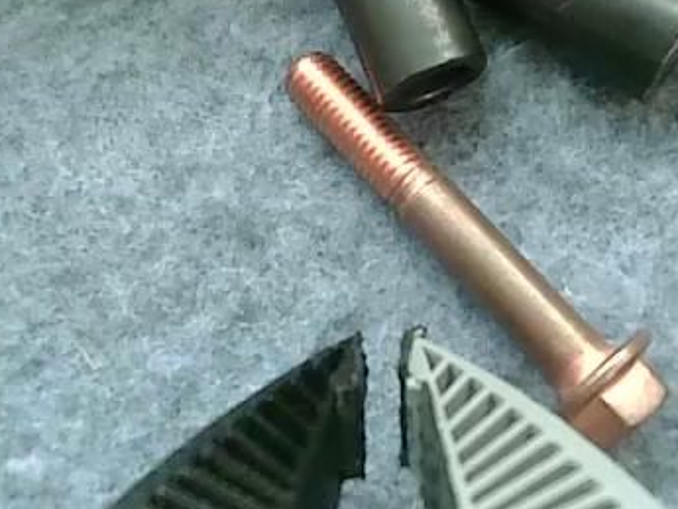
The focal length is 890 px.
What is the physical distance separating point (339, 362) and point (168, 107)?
5.5 centimetres

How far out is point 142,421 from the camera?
14.8 centimetres

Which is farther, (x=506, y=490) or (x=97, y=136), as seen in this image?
(x=97, y=136)

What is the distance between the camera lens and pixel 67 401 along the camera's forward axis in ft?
0.498

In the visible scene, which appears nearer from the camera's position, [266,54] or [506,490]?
[506,490]

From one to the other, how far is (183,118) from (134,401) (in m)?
0.047

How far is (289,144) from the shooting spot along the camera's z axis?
5.73 inches

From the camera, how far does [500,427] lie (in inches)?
4.25

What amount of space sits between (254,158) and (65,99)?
1.41 inches

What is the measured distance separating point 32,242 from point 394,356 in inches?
2.56

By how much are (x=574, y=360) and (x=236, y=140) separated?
66 millimetres

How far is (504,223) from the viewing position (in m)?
0.136

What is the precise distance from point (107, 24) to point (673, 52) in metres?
0.094

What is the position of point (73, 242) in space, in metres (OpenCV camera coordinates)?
(-0.044, -0.002, 0.154)

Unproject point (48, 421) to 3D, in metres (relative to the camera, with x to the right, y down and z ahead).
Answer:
(-0.048, 0.027, 0.152)

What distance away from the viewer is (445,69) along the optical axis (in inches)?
5.00

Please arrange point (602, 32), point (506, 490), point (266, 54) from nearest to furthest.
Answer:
point (506, 490)
point (602, 32)
point (266, 54)

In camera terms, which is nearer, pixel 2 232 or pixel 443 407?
pixel 443 407

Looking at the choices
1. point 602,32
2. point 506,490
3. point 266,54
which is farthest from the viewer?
point 266,54

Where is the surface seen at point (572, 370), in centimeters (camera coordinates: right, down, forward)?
(3.2, 1.6, 11.9)

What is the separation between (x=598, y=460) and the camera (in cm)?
10.0

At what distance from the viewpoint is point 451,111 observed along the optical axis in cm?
13.9

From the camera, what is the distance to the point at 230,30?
0.491ft
